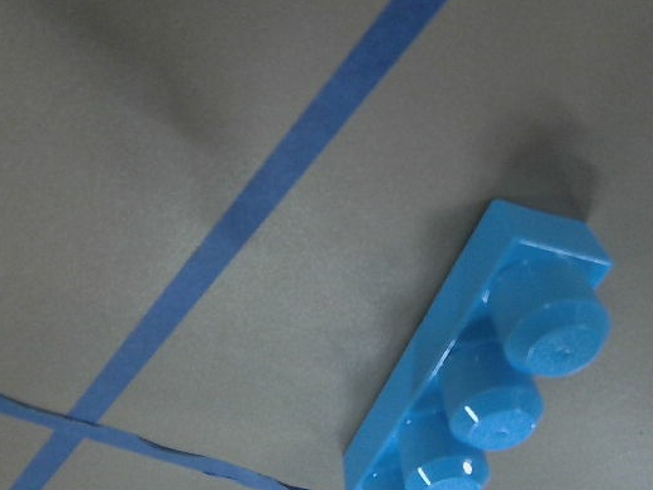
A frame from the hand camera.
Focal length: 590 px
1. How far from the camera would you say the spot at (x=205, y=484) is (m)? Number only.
0.238
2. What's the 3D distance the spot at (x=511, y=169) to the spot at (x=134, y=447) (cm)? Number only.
16.5
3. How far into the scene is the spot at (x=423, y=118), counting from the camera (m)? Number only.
0.145
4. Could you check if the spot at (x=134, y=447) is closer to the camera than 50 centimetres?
Yes.
